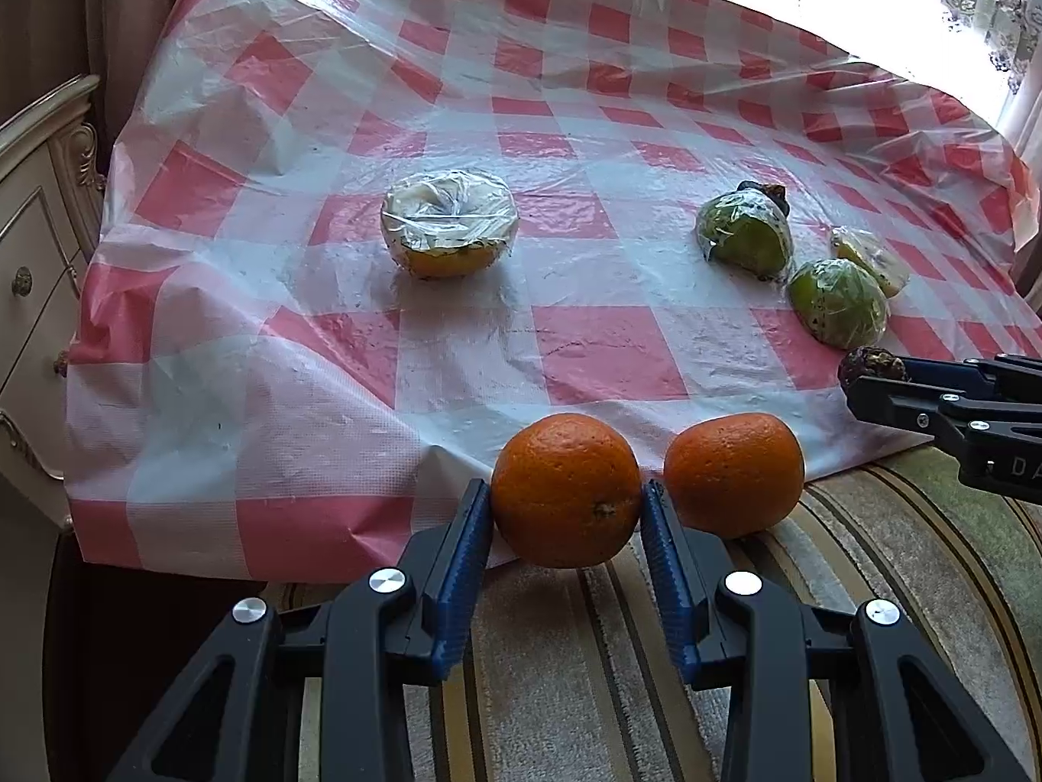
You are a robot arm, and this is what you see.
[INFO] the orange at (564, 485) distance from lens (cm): 10.9
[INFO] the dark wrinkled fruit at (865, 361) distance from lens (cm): 17.5
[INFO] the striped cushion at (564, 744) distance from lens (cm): 9.0
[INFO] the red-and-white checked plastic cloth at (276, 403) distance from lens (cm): 12.0
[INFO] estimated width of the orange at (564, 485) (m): 0.037
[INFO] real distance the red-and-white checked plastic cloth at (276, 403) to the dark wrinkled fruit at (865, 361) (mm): 223
